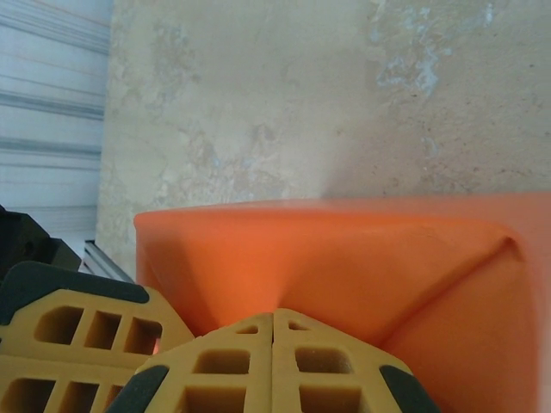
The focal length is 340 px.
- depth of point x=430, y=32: 21.0 centimeters
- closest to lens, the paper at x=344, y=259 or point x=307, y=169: The paper at x=344, y=259
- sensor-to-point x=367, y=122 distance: 24.2 centimeters
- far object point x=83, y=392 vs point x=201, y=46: Point x=201, y=46
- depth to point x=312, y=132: 27.5 centimeters
